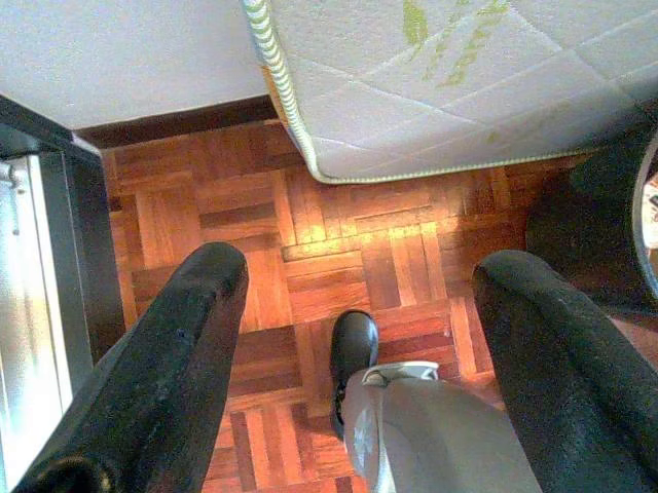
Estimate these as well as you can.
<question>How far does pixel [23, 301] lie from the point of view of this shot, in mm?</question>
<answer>577</answer>
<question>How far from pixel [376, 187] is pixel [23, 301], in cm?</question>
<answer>54.3</answer>
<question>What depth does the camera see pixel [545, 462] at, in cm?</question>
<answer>7.4</answer>
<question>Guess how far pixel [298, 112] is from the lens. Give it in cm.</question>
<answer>32.2</answer>
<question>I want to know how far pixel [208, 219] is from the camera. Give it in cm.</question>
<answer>67.7</answer>
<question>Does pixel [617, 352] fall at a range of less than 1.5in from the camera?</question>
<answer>nope</answer>
